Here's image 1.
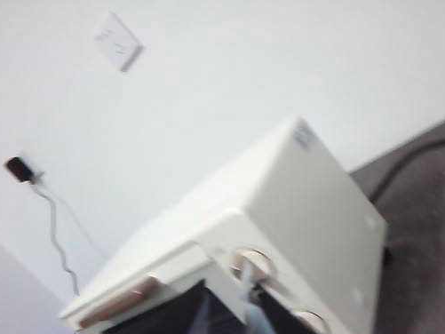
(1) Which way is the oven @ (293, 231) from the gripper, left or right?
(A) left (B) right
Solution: (B) right
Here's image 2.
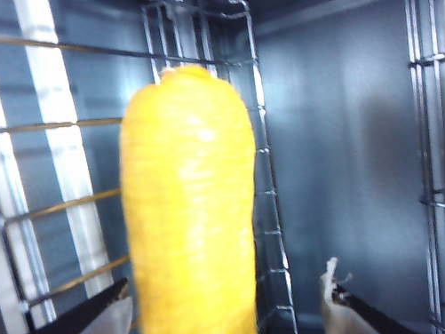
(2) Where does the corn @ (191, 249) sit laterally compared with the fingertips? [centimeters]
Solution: left by 1.2 centimetres
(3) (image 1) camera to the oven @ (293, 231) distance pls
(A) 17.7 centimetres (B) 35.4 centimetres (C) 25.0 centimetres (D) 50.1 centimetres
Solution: (B) 35.4 centimetres
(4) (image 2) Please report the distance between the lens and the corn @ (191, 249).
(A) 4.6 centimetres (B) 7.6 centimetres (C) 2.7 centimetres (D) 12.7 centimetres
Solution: (D) 12.7 centimetres
